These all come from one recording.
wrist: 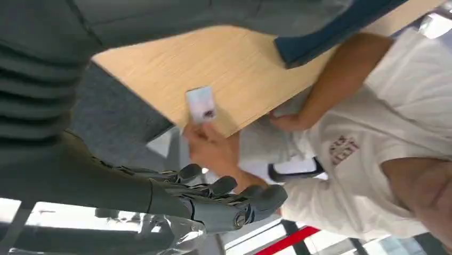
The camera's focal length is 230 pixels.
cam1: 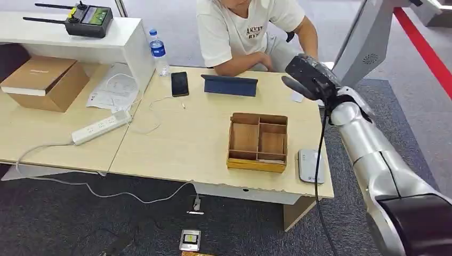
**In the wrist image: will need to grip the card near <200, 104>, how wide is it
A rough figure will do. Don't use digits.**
Fifty-nine millimetres

